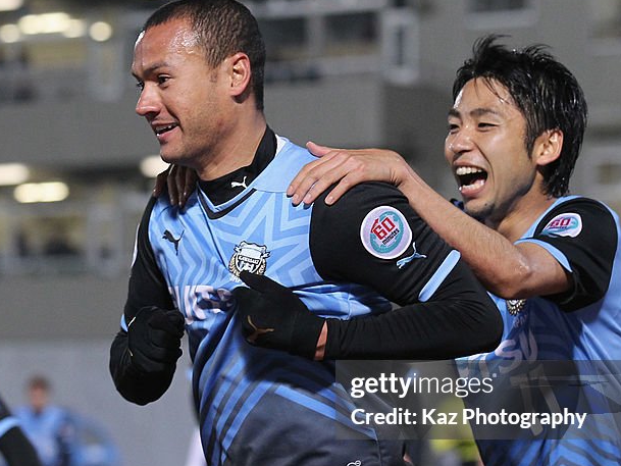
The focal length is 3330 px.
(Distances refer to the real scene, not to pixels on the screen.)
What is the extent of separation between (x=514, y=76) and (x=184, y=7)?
142 centimetres

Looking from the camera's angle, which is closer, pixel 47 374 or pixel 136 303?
pixel 136 303

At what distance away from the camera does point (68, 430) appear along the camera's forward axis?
135ft

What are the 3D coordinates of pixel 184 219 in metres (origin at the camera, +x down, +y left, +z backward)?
(-0.03, 0.31, -8.25)

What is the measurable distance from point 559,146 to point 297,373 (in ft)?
5.41

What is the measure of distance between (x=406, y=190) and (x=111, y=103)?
60489mm

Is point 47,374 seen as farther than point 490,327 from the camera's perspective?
Yes

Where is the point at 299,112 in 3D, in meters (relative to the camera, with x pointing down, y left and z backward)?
(-2.31, 0.22, -64.05)

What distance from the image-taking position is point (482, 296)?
742 cm

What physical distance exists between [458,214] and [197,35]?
75cm

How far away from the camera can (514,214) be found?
9142 mm

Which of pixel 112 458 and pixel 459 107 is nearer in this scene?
pixel 459 107

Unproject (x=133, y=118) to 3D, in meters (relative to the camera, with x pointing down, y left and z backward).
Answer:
(-2.27, 3.53, -66.29)

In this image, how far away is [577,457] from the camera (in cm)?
877

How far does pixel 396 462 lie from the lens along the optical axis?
7.78 m

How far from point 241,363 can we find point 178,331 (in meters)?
0.18

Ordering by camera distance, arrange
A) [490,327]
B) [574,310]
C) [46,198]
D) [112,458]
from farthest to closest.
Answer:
[46,198] > [112,458] > [574,310] > [490,327]

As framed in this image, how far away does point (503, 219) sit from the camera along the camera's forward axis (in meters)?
9.19

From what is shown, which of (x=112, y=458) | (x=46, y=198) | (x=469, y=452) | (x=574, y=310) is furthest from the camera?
(x=46, y=198)

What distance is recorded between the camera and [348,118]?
62851mm

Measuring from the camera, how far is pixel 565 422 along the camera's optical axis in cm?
880

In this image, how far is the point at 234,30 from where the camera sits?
7.97m

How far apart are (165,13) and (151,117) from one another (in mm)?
257
